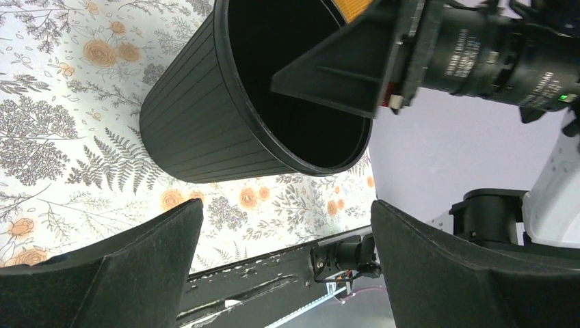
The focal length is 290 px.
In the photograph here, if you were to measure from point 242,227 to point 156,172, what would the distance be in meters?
0.180

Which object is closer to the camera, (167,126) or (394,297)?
(394,297)

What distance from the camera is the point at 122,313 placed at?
0.261 feet

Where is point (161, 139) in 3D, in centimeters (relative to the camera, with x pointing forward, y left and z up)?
(39.0, 17.4, 3.7)

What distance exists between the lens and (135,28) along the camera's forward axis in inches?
18.07

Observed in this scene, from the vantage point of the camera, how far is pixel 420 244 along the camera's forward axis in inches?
3.68

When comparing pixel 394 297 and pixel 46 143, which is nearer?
pixel 394 297

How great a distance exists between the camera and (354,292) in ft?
2.415

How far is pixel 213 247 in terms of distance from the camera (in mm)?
490

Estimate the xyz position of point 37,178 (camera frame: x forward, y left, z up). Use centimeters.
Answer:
(34.4, 30.1, -1.3)

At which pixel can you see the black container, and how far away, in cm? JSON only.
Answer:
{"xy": [205, 123], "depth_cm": 30.2}

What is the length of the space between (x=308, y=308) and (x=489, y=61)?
22.27 inches

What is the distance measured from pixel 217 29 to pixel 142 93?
0.272m

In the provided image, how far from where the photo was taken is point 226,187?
0.527 m

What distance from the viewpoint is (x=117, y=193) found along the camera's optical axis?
0.401m

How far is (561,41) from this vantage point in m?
0.185

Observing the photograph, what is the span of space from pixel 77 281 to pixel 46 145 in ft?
1.279

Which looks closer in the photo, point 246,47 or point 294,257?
point 246,47
